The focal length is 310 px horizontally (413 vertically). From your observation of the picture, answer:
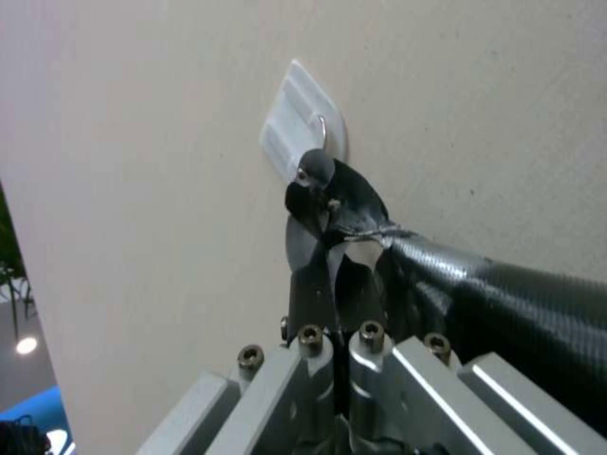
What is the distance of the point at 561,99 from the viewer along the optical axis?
0.296ft

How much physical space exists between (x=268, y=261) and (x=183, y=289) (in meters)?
0.098

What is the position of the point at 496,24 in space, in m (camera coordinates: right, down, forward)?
(0.063, -0.049, 0.098)

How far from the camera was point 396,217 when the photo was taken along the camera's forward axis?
0.124 meters

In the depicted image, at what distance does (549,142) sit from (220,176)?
0.165 meters

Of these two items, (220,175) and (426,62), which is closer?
(426,62)

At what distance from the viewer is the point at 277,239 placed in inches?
6.68

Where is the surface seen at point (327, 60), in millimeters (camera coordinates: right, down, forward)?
(11, -57, 139)

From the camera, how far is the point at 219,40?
187 millimetres

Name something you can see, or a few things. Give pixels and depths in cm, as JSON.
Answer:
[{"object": "hook", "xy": [303, 127], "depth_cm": 15.1}, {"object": "trash bag", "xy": [339, 253], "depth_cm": 11.8}]

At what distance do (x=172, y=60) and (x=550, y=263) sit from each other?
23.5 centimetres

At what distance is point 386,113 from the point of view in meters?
0.125

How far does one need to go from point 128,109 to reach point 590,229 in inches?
12.40

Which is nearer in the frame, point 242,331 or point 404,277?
point 404,277

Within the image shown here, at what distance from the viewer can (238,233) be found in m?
0.189

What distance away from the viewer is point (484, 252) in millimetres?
107

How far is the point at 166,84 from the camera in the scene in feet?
0.756
